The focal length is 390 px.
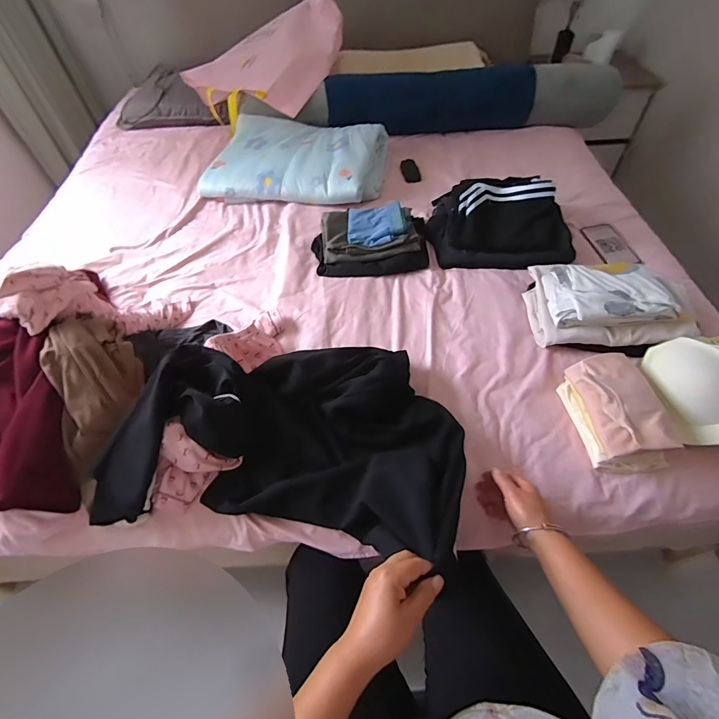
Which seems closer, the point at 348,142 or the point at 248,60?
the point at 348,142

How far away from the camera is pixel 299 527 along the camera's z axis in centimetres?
62.7

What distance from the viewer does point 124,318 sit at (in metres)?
0.830

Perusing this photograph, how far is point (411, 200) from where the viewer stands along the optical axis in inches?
45.66

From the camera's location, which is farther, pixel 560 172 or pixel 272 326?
pixel 560 172

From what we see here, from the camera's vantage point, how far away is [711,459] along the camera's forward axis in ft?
2.043

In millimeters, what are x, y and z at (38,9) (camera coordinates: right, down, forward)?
(-1297, -1414, 1577)

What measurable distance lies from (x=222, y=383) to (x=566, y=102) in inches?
56.21

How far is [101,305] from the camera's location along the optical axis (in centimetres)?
79.3

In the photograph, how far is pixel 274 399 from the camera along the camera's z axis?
66.7 centimetres

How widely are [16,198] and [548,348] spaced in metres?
2.127

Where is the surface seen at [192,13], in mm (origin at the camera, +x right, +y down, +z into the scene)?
(-641, -1325, 1494)

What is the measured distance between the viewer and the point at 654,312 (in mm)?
727

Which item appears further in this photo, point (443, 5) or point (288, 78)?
point (443, 5)

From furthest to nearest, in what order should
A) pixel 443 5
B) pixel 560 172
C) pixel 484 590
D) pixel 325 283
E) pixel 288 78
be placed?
pixel 443 5 > pixel 288 78 > pixel 560 172 > pixel 325 283 > pixel 484 590

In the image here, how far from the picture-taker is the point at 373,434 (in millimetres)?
634

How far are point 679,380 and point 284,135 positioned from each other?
120.3 centimetres

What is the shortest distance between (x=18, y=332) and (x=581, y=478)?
983 millimetres

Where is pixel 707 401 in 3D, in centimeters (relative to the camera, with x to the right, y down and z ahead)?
(56.1, 6.8, 62.9)

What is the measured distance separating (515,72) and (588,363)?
1.079 m

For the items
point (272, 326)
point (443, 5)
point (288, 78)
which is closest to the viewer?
point (272, 326)

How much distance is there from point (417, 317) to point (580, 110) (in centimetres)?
103.4

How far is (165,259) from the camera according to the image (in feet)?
3.328
